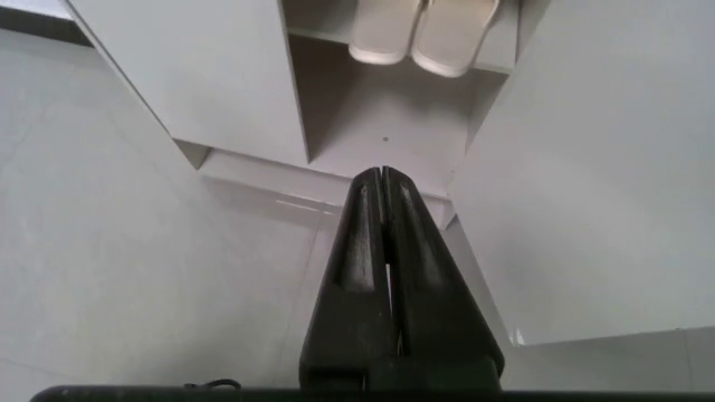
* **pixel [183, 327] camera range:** 29.8 inches.
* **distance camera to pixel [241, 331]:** 29.5 inches.
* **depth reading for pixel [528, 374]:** 26.7 inches.
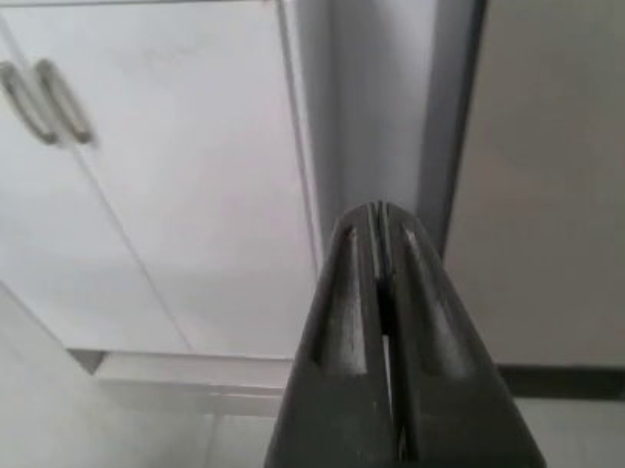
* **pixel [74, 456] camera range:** 40.5 inches.
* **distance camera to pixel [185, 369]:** 43.0 inches.
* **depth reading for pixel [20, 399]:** 43.7 inches.
